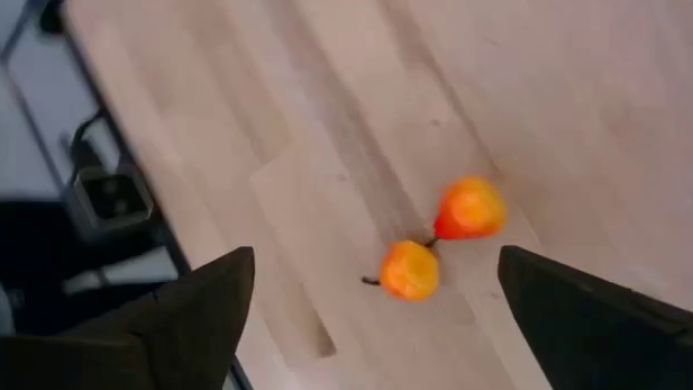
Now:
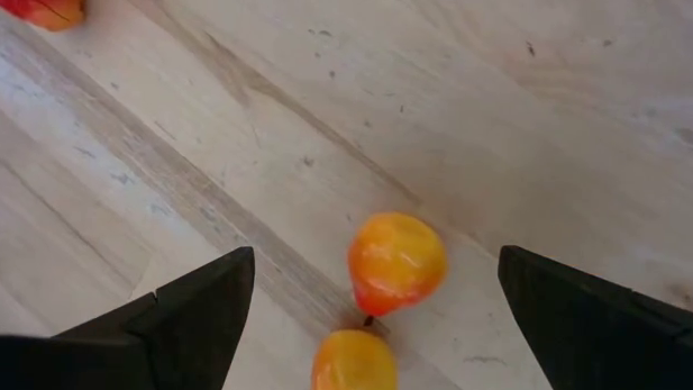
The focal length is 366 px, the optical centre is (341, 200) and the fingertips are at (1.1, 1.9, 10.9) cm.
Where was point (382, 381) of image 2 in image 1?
[429, 281]
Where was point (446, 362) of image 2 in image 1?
[471, 293]
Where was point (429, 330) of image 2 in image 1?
[467, 266]
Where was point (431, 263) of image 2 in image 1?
[494, 219]
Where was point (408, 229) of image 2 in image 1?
[489, 192]
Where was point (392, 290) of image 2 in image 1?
[466, 224]
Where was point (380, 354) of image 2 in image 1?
[430, 266]
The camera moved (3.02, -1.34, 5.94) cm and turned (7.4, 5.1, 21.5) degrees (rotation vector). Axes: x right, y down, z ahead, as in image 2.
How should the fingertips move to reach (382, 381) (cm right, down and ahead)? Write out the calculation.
Same point in image 1: (429, 281)
Lens distortion: small
Without the rotation = (429, 281) rotated by (-7.4, -5.1, -21.5) degrees = (430, 296)
Parallax in y = 296 − 381 = -85 px
Pixels from centre = 296 − 200 = 96 px
Depth = (focal length × move down − pixels from centre × move ahead) / parallax = (366 × (-1.34) − 96 × 5.94) / (-85) = (-490.44 − 570.24) / (-85) = -1060.68 / (-85) = 12.5 cm
Right of the camera = (x − centre x) × depth / focal length = (382 − 341) × 12.5 / 366 = 1.4 cm
Down from the camera = (y − centre y) × depth / focal length = (381 − 200) × 12.5 / 366 = 6.2 cm
Offset = (right, down, depth) − fingertips = (1.4, 6.2, 12.5) − (1.1, 1.9, 10.9) = (0.3, 4.3, 1.6) cm
Between the fingers? no
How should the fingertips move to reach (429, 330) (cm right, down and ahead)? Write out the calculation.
Same point in image 1: (467, 266)
Lens distortion: small
Without the rotation = (467, 266) rotated by (-7.4, -5.1, -21.5) degrees = (459, 267)
Parallax in y = 267 − 330 = -63 px
Pixels from centre = 267 − 200 = 67 px
Depth = (focal length × move down − pixels from centre × move ahead) / parallax = (366 × (-1.34) − 67 × 5.94) / (-63) = (-490.44 − 397.98) / (-63) = -888.42 / (-63) = 14.1 cm
Right of the camera = (x − centre x) × depth / focal length = (429 − 341) × 14.1 / 366 = 3.4 cm
Down from the camera = (y − centre y) × depth / focal length = (330 − 200) × 14.1 / 366 = 5.0 cm
Offset = (right, down, depth) − fingertips = (3.4, 5.0, 14.1) − (1.1, 1.9, 10.9) = (2.3, 3.1, 3.2) cm
Between the fingers? no
